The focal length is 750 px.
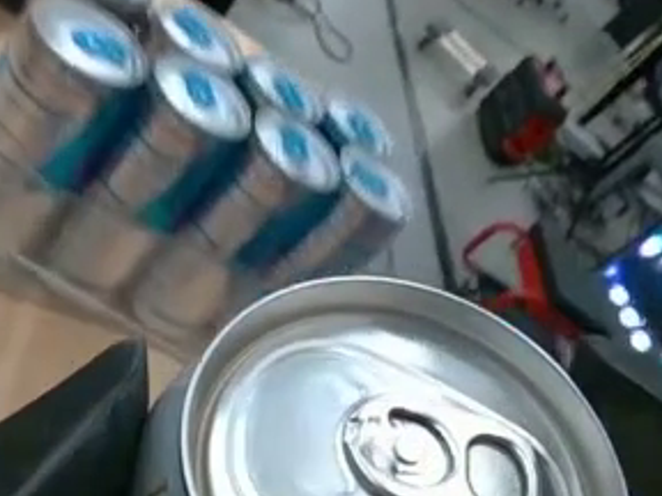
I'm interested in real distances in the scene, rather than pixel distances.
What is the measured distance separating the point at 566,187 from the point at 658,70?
2.587ft

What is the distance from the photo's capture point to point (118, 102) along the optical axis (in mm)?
320

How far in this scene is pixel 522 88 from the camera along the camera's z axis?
360.9 centimetres

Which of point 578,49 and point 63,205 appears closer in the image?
point 63,205

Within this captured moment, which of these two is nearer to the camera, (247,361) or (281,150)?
(247,361)

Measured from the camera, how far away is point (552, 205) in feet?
11.784

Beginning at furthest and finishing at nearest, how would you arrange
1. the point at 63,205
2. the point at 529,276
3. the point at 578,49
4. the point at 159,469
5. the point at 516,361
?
the point at 578,49
the point at 529,276
the point at 63,205
the point at 516,361
the point at 159,469

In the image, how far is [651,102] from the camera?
3.880 metres

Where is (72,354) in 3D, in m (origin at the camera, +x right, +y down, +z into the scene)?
(-0.133, 0.055, 0.378)

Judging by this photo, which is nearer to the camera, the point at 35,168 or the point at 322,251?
the point at 35,168

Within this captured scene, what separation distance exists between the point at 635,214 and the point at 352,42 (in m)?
1.533

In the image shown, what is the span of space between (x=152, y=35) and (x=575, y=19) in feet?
15.871

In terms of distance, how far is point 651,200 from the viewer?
3.419 metres

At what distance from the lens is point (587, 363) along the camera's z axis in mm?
102

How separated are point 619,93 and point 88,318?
4.015 metres

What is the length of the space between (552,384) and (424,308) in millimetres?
19

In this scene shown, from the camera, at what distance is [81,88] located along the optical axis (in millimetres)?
308

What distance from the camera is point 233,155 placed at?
35.9 cm

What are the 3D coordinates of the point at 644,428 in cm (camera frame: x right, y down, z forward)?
(3.6, 2.1, 8.8)

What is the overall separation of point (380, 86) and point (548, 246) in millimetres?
1247

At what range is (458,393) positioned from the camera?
9.5 centimetres

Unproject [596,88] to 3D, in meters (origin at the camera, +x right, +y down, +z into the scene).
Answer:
(1.456, -0.880, 4.244)

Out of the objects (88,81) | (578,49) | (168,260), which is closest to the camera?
(88,81)
